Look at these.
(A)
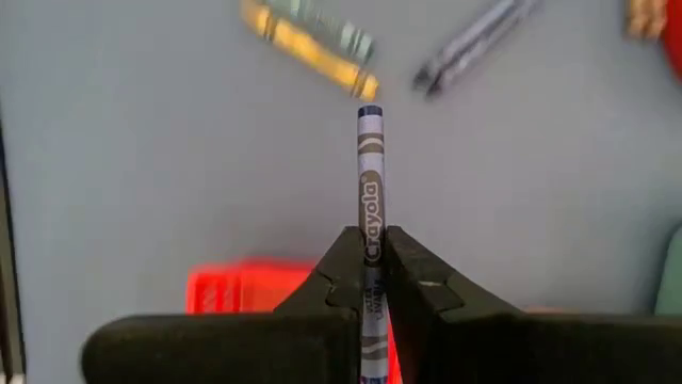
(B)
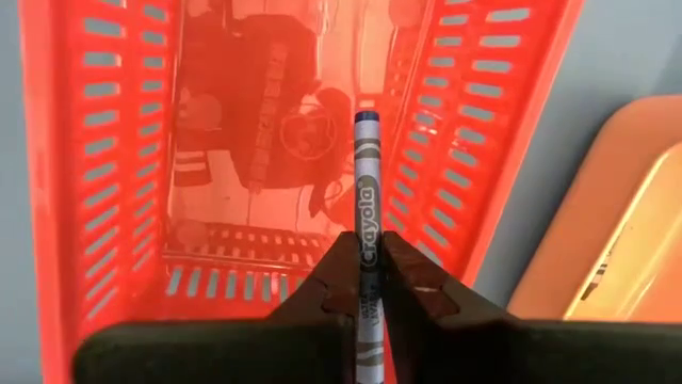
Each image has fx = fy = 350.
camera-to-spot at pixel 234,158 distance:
132 millimetres.
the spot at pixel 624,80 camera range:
156 millimetres.
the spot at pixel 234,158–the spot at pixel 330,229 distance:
49 millimetres.
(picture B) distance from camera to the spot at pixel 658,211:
184 millimetres.
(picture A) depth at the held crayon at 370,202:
103 millimetres.
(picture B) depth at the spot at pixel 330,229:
150 millimetres.
